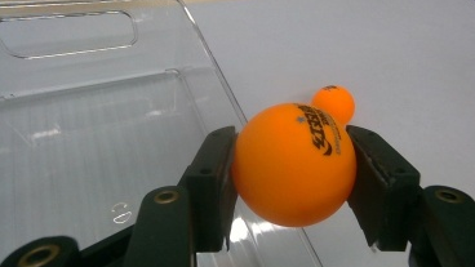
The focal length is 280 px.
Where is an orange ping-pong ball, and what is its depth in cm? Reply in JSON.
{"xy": [293, 164], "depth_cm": 6.7}
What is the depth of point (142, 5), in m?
0.206
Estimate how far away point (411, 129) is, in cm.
29.3
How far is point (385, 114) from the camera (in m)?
0.298
